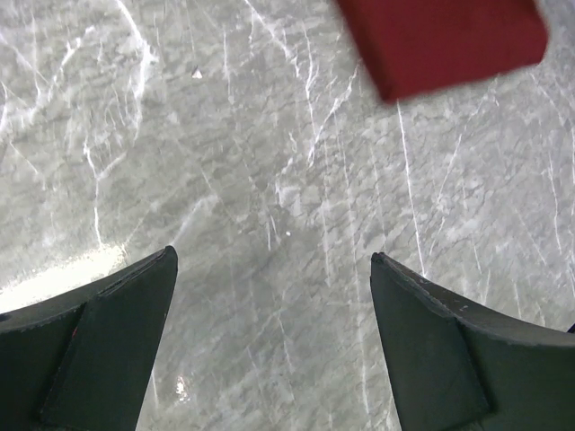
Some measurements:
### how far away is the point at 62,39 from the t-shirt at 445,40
38.8 cm

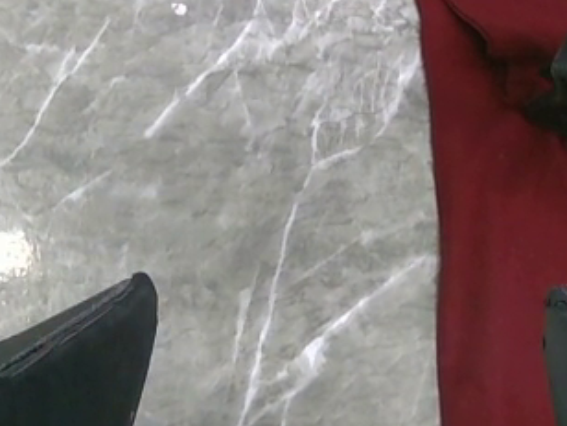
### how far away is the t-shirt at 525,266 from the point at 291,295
14.1 cm

